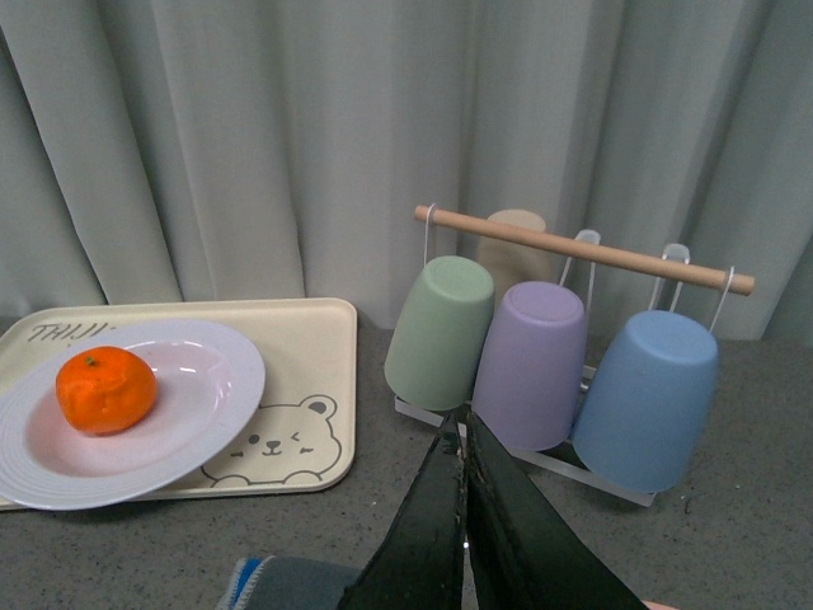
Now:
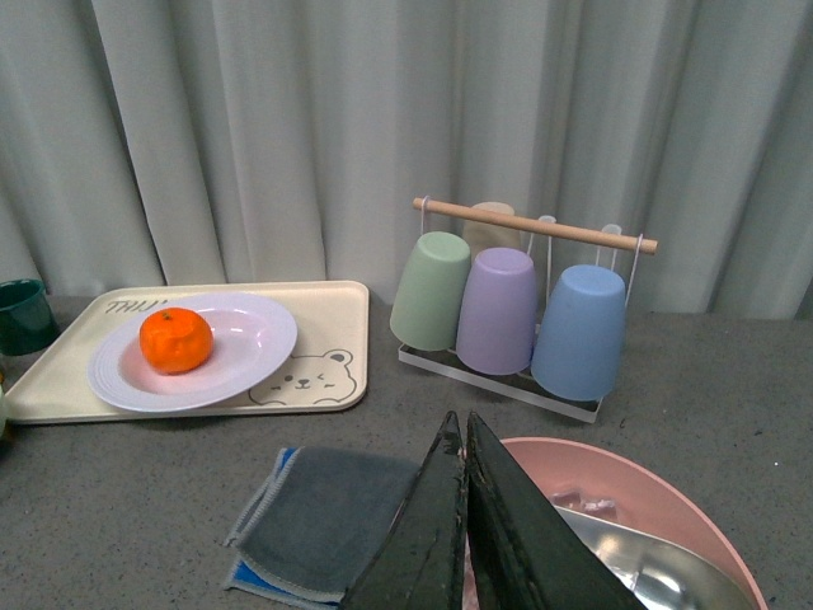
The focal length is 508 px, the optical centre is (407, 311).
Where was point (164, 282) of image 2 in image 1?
[103, 300]
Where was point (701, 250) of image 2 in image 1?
[764, 267]
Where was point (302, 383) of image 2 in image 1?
[272, 446]
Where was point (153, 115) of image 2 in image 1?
[68, 91]
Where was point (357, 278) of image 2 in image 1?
[343, 296]
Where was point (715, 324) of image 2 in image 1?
[777, 356]
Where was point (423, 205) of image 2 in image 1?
[428, 216]
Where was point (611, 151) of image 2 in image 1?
[664, 145]
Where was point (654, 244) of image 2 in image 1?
[751, 282]
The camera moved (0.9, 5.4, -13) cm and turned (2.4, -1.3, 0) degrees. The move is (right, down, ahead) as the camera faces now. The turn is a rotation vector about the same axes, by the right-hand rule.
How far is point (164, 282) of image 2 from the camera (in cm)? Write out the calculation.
Match in image 1: (103, 300)
Lens distortion: small
Without the rotation = (103, 300) rotated by (-2.4, 1.3, 0) degrees = (118, 321)
Parallax in x = 118 − 164 = -46 px
Pixels from centre = 118 − 407 = -289 px
Depth = (focal length × move right − pixels from centre × move ahead) ÷ parallax = (508 × 0.9 − (-289) × (-13)) ÷ (-46) = (457.2 − 3757) ÷ (-46) = -3299.8 ÷ (-46) = 71.7 cm
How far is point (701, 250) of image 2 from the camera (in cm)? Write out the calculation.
Match in image 1: (764, 267)
Lens distortion: small
Without the rotation = (764, 267) rotated by (-2.4, 1.3, 0) degrees = (780, 288)
Parallax in x = 780 − 701 = 79 px
Pixels from centre = 780 − 407 = 373 px
Depth = (focal length × move right − pixels from centre × move ahead) ÷ parallax = (508 × 0.9 − 373 × (-13)) ÷ 79 = (457.2 − (-4849)) ÷ 79 = 5306.2 ÷ 79 = 67.2 cm
